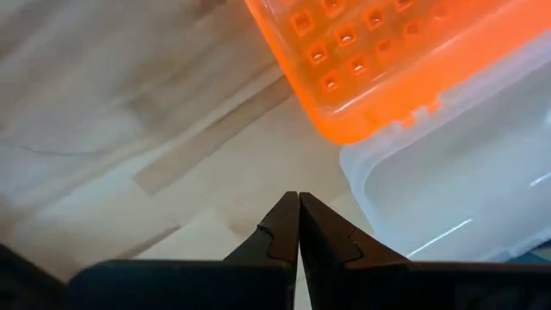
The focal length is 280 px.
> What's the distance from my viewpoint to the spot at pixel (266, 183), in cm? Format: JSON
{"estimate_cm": 17.4}
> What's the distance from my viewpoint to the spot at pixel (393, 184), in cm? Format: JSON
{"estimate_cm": 19.1}
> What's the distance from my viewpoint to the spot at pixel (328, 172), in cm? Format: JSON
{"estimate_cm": 17.8}
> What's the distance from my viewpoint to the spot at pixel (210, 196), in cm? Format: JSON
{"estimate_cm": 17.0}
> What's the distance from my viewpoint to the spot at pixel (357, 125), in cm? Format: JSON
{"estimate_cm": 14.5}
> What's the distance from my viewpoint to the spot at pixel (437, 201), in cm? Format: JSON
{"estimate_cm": 20.4}
